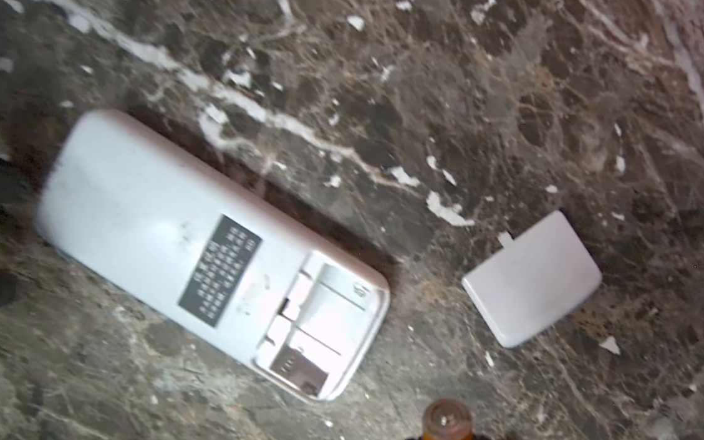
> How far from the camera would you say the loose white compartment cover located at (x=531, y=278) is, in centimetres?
Around 15.6 cm
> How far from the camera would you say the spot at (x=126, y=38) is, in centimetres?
Around 19.4 cm
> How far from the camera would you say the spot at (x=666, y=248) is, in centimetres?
Around 14.8 cm
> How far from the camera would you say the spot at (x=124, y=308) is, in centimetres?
Around 20.3 cm
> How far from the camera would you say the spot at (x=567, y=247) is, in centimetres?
Around 15.3 cm
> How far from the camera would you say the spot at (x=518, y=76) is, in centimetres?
Around 15.8 cm
